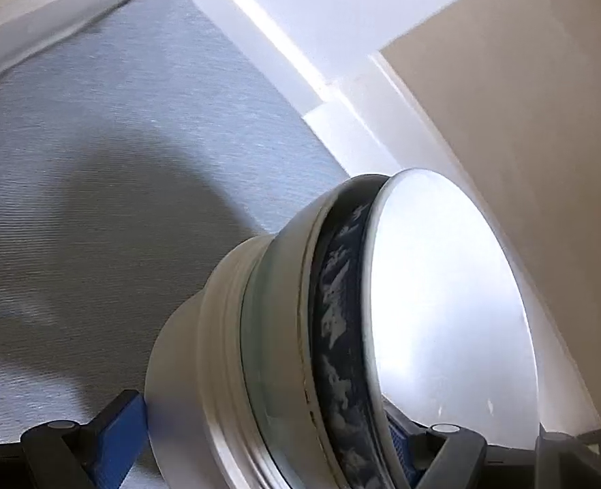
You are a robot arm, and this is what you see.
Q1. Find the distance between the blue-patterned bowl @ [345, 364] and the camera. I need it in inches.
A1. About 4.1 in

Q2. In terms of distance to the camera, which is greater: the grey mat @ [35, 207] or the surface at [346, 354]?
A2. The grey mat @ [35, 207]

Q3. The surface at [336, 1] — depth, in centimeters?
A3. About 24.0 cm

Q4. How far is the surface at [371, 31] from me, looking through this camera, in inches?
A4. About 9.7 in

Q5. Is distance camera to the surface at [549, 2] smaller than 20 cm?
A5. No

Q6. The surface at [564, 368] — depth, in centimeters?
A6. About 52.0 cm

